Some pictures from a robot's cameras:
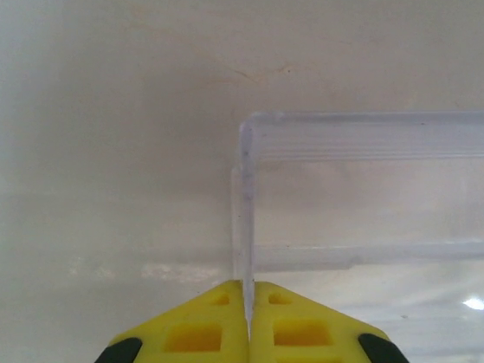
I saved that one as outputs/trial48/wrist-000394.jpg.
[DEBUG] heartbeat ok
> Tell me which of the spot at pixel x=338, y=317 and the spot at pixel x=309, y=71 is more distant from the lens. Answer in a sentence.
It would be the spot at pixel x=309, y=71.
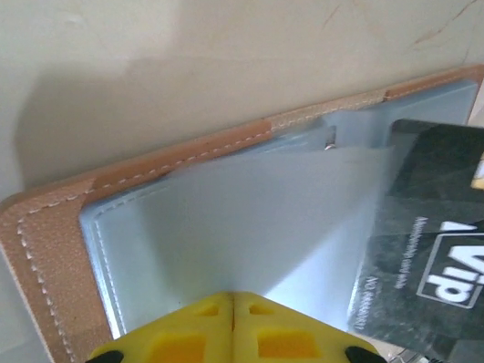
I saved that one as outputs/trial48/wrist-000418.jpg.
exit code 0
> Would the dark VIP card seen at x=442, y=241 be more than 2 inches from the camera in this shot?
Yes.
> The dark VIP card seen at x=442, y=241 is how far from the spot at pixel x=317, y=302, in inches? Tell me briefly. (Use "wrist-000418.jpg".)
About 1.6 inches apart.
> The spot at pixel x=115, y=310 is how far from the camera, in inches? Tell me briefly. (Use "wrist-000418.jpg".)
About 2.9 inches.
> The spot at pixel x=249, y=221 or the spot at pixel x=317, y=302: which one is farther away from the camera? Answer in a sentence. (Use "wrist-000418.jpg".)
The spot at pixel x=317, y=302 is further.
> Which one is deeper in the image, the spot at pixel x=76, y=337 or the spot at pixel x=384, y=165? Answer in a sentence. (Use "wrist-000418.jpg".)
The more distant is the spot at pixel x=384, y=165.
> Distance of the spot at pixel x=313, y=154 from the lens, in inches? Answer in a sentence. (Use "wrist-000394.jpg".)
Its depth is about 5.1 inches.
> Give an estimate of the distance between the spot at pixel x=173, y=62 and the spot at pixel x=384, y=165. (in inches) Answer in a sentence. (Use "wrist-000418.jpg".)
I get 2.7 inches.
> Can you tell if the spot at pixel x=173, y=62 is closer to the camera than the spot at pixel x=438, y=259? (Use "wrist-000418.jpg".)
Yes.
